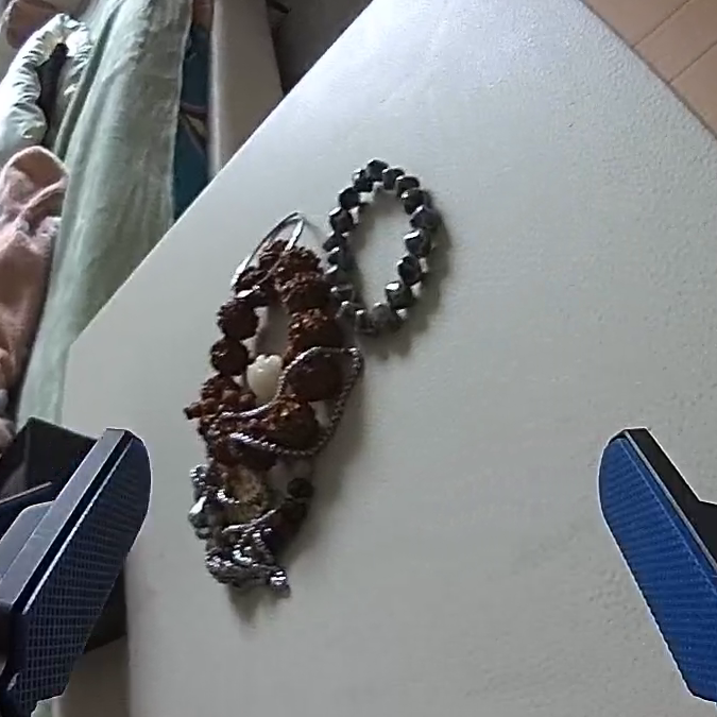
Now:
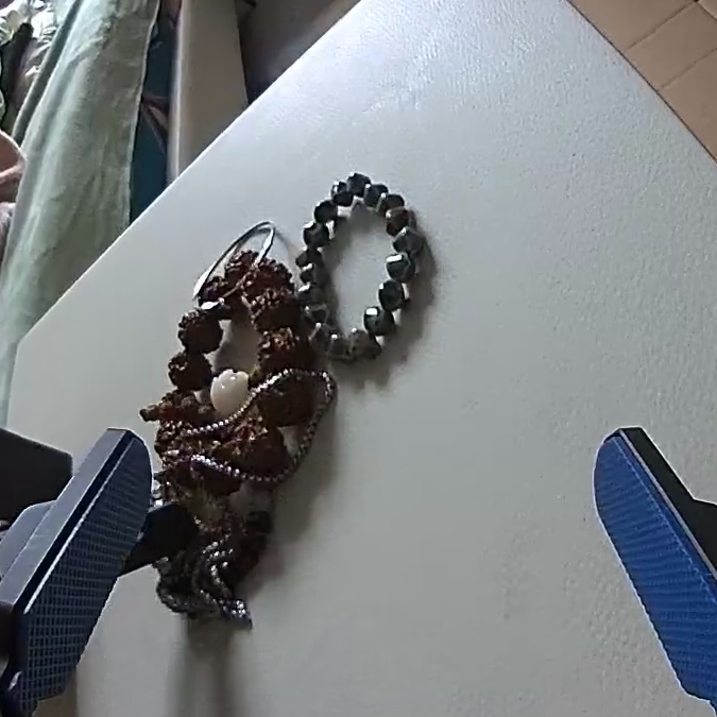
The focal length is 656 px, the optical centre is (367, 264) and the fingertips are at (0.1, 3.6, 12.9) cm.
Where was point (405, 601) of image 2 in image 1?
[431, 560]
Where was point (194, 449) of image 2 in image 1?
[233, 428]
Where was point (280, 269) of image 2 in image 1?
[309, 254]
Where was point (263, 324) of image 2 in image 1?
[294, 306]
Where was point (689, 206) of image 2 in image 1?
[700, 190]
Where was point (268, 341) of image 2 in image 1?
[297, 322]
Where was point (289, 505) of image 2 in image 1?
[323, 474]
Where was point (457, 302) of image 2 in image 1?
[472, 274]
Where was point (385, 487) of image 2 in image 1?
[409, 453]
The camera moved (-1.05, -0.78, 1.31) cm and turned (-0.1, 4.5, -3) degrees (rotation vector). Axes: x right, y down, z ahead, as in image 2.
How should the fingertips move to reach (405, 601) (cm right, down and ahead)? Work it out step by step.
Match in image 1: (431, 560)
Lens distortion: too large to triangulate
Depth by eye ≈ 15.9 cm
Right of the camera ≈ 1.0 cm
Down from the camera ≈ 9.0 cm
From the fingertips = (right, down, depth) - fingertips = (1.0, 9.0, 15.9) - (0.1, 3.6, 12.9) = (0.9, 5.4, 3.0) cm
Between the fingers? no
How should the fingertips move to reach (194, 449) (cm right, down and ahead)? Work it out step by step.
Match in image 1: (233, 428)
Lens distortion: too large to triangulate
Depth by eye ≈ 22.2 cm
Right of the camera ≈ -6.2 cm
Down from the camera ≈ 6.6 cm
From the fingertips = (right, down, depth) - fingertips = (-6.2, 6.6, 22.2) - (0.1, 3.6, 12.9) = (-6.3, 3.0, 9.3) cm
Between the fingers? no
